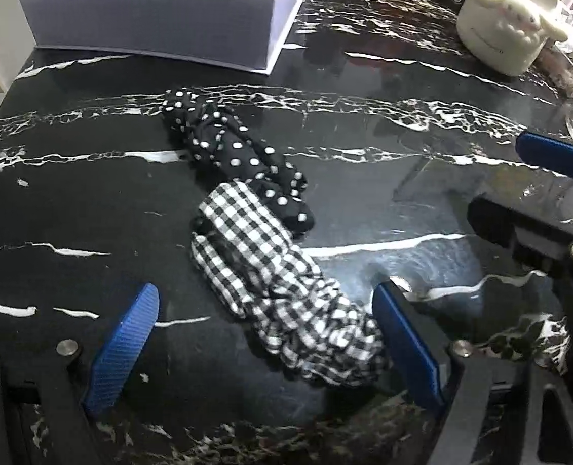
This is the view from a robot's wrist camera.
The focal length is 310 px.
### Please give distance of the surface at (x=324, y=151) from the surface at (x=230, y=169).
Best guess: 0.064 metres.

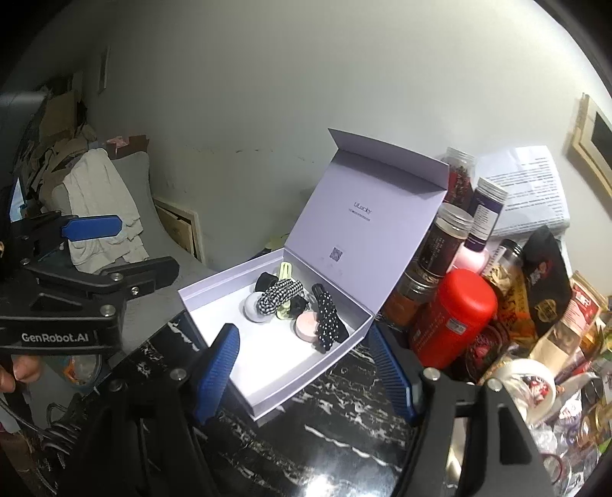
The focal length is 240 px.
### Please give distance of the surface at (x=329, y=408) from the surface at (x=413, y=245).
Best guess: 0.263 metres.

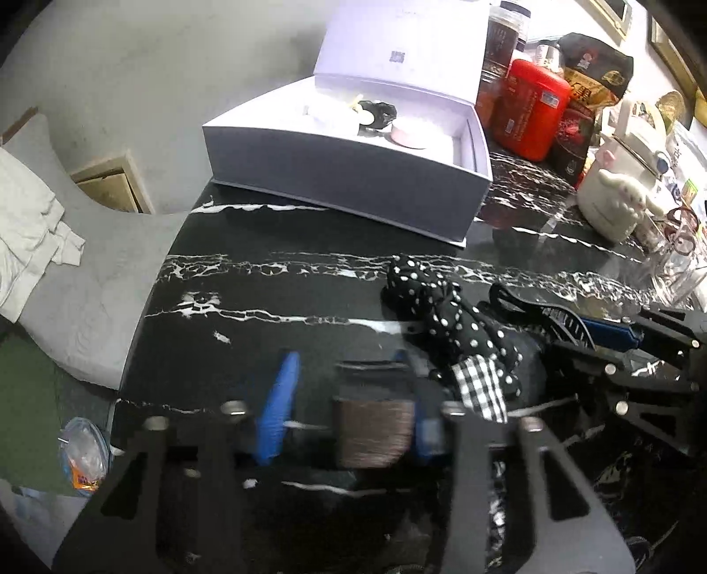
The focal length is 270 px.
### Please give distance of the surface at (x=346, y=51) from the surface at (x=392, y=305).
Best guess: 0.361 metres.

